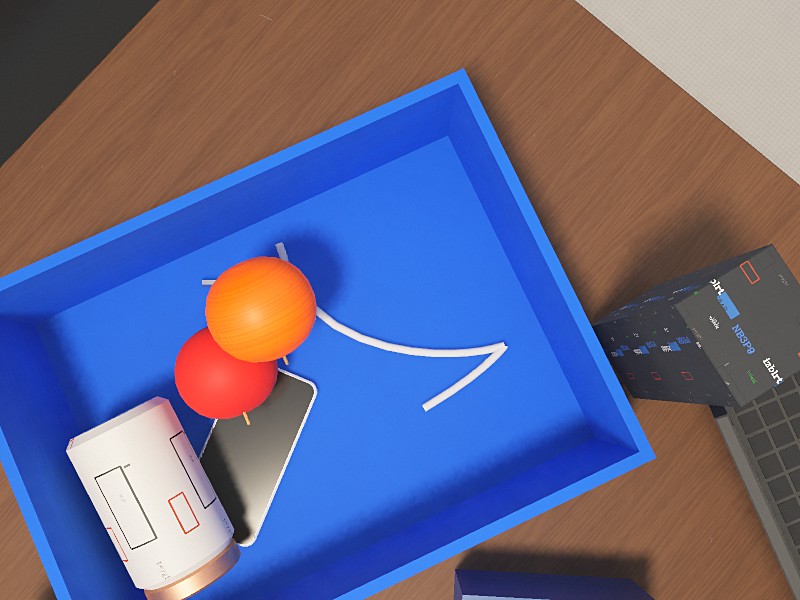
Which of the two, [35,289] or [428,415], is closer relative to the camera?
[35,289]

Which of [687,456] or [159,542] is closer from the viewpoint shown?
[159,542]

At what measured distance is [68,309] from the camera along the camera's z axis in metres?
0.64

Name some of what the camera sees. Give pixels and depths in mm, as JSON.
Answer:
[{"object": "box", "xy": [709, 333], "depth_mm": 438}]

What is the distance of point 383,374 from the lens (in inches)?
24.97

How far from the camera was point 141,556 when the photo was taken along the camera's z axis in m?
0.54

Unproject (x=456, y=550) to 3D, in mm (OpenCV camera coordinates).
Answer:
(38, 166, 506)

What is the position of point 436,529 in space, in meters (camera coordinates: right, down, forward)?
(0.027, 0.171, 0.566)

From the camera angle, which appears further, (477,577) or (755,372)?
(477,577)

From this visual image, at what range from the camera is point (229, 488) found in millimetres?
617

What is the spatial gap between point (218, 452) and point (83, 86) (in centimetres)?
33.7

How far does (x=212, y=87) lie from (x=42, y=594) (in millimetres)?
445

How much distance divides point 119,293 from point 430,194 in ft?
0.90

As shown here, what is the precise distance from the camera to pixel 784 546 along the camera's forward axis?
0.44 meters

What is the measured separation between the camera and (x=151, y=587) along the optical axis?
543 millimetres

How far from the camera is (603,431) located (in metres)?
0.59

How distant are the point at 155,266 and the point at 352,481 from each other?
242 mm

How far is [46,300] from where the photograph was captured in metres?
0.59
